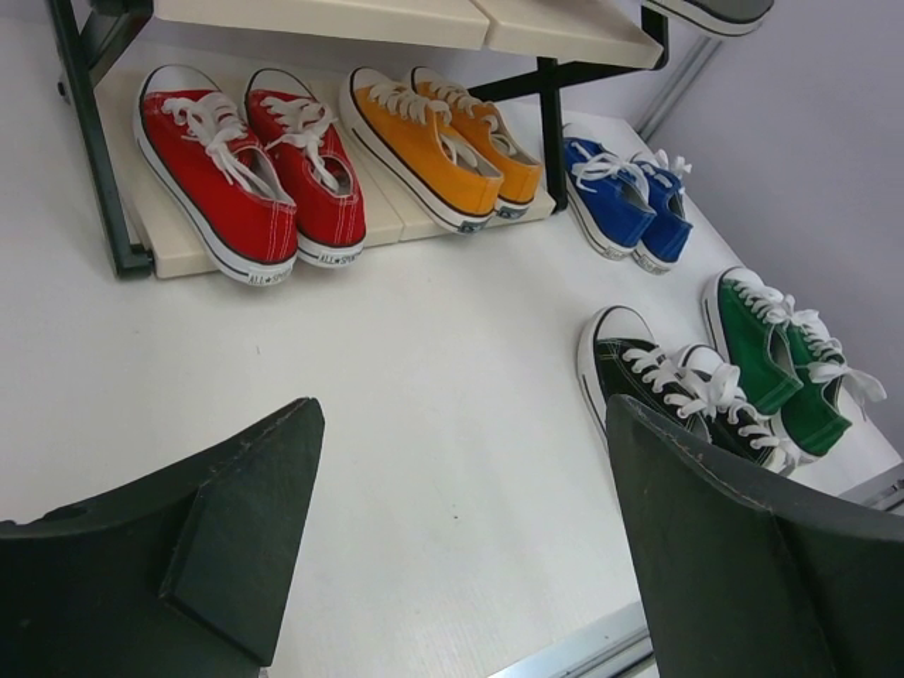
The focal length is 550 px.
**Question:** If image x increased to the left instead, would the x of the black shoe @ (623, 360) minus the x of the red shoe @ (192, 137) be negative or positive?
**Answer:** Negative.

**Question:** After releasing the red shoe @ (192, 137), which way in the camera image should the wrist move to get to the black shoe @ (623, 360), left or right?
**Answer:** Right.

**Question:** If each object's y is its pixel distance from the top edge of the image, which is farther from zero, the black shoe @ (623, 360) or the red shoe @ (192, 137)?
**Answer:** The black shoe.

